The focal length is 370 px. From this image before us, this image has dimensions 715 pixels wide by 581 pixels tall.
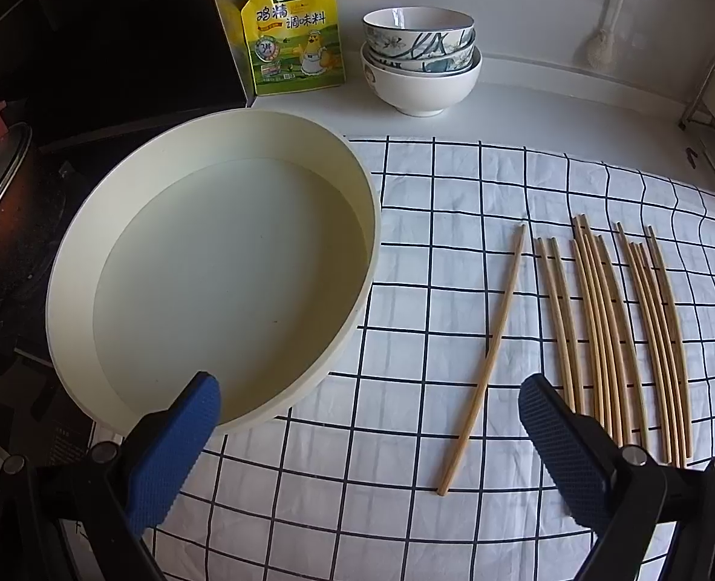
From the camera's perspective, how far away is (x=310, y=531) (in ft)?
0.722

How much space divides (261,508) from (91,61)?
58.5cm

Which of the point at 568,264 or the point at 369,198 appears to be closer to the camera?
the point at 369,198

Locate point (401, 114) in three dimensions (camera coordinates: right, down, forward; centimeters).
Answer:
(5.2, -21.2, 40.8)

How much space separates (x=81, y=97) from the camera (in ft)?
1.332

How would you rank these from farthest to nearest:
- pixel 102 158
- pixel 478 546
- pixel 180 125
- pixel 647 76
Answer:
pixel 102 158, pixel 647 76, pixel 180 125, pixel 478 546

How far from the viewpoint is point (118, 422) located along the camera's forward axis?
19.9cm

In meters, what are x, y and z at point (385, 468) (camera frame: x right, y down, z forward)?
(0.019, 0.125, 0.239)

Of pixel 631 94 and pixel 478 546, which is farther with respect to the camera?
pixel 631 94

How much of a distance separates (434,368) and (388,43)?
299 mm

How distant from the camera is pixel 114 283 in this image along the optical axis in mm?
301

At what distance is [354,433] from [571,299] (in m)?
0.211

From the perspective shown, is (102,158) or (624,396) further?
(102,158)

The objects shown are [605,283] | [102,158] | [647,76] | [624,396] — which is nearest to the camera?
[624,396]

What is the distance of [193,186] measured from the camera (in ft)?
1.124

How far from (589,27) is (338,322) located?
48.7 cm

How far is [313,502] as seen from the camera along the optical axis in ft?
0.757

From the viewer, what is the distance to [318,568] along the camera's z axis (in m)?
0.206

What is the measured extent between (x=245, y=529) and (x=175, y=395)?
113 millimetres

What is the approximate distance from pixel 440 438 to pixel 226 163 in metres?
0.324

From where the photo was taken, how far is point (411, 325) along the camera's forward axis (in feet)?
0.938

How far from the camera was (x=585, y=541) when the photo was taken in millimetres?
191

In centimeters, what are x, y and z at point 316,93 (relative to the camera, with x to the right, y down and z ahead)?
(-5.7, -26.2, 44.3)
